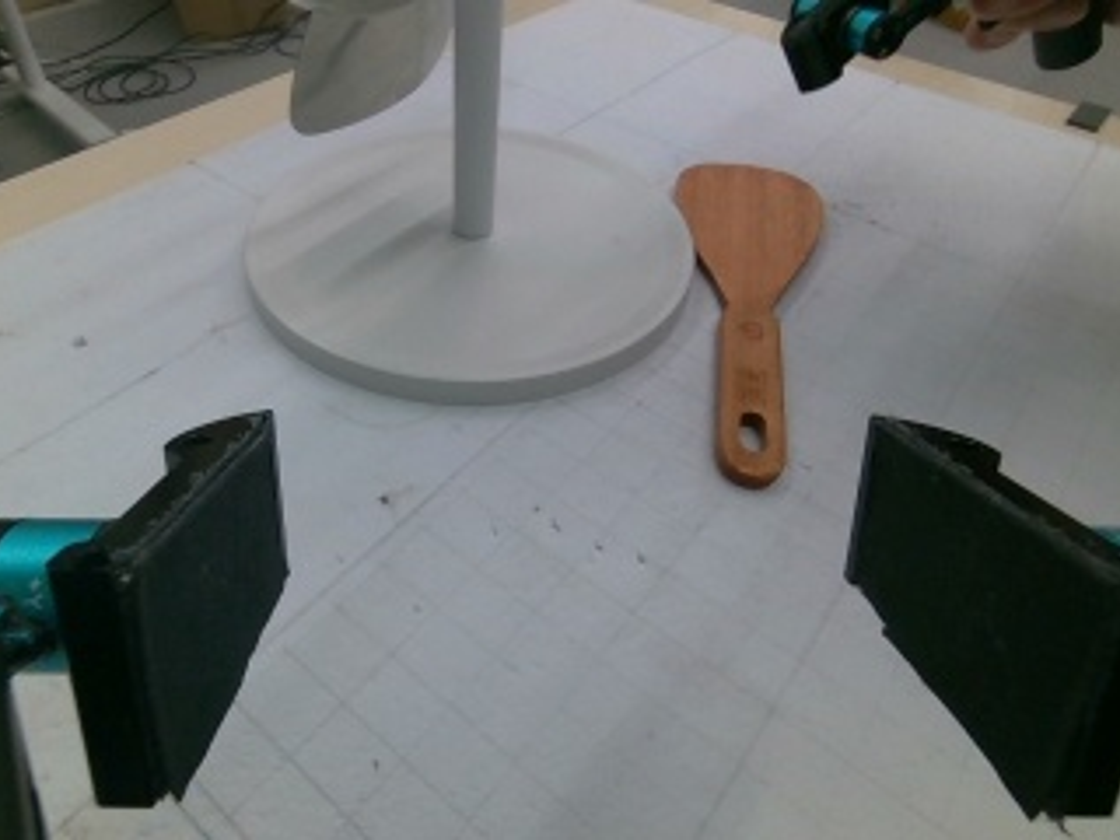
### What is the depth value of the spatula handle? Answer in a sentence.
It's 29.0 centimeters away.

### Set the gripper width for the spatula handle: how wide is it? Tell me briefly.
Looks like 2.4 centimeters.

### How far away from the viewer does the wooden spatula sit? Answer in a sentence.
The depth is 38.5 centimeters.

